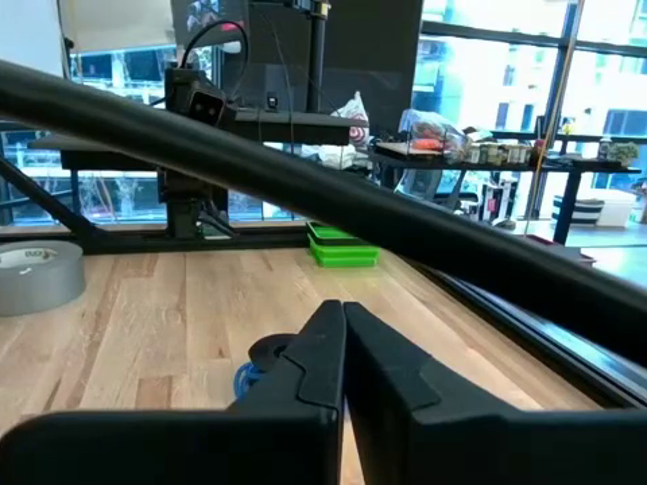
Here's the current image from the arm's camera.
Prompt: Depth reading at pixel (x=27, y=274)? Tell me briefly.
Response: Along the camera's viewing axis, pixel (x=27, y=274) is 0.482 m out.

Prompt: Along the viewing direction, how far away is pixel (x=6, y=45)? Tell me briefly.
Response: The range from the camera to pixel (x=6, y=45) is 2.393 m.

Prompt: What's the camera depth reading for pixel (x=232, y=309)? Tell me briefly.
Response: The camera depth at pixel (x=232, y=309) is 0.539 m.

